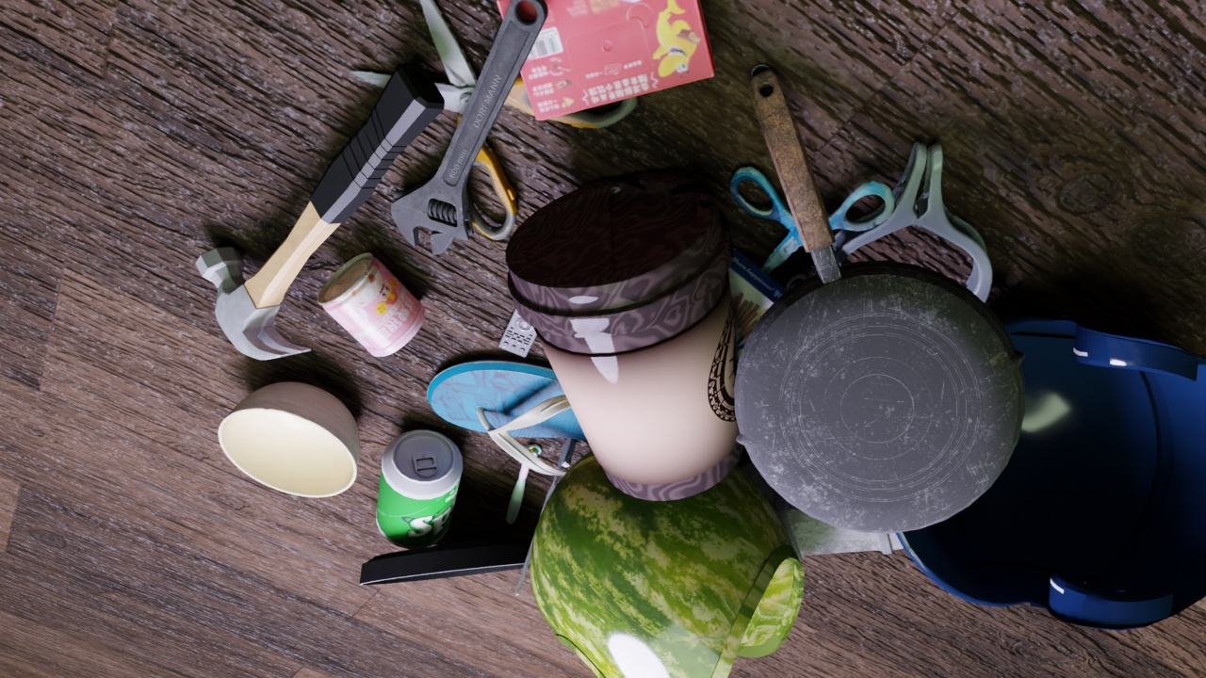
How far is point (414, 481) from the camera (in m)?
0.943
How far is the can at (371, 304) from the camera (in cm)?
80.0
